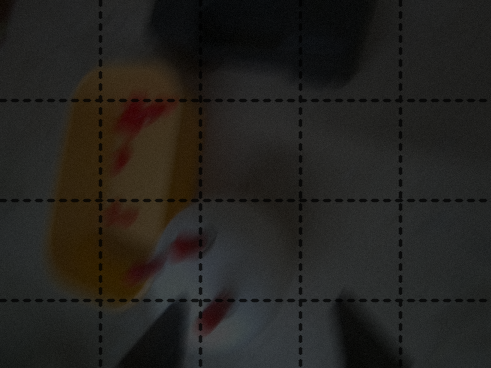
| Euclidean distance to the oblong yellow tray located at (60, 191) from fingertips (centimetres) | 31 |
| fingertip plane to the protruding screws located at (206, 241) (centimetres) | 6 |
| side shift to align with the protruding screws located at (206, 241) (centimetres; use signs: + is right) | -4 |
